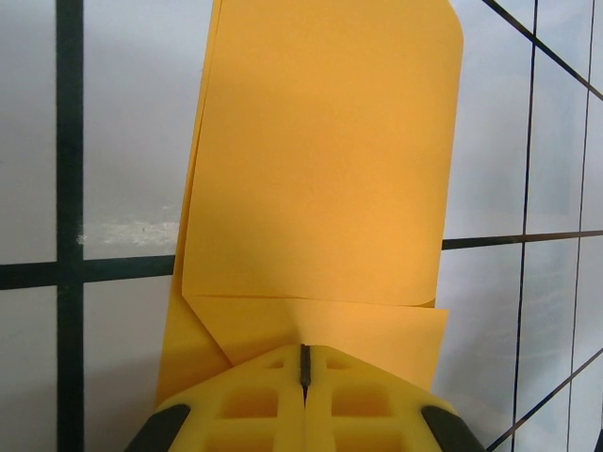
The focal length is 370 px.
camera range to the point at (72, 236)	6.3 centimeters
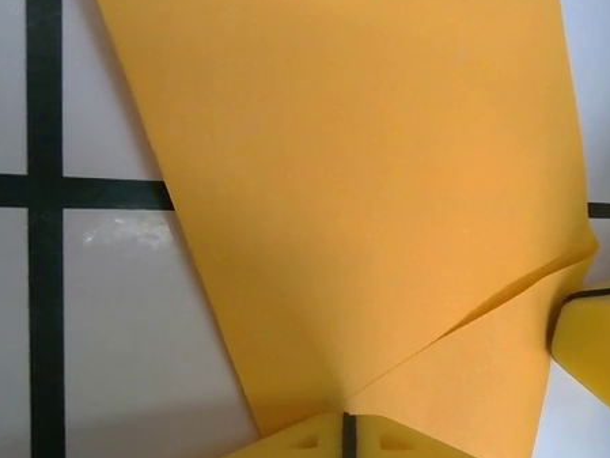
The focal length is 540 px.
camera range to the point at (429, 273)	10.3 centimeters
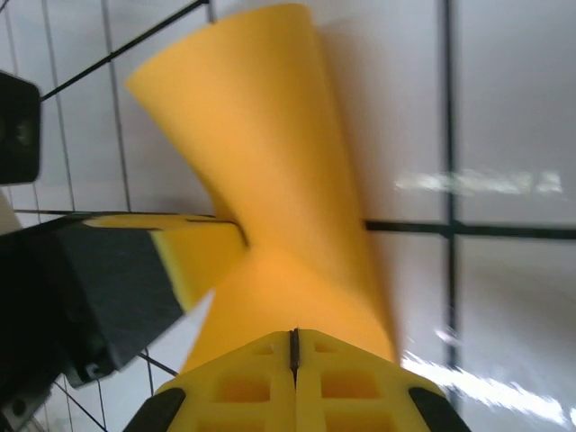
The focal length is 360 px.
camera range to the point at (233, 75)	11.2 centimeters
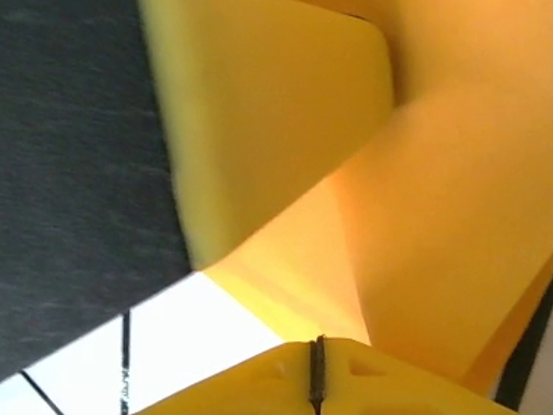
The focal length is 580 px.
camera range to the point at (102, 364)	18.5 centimeters
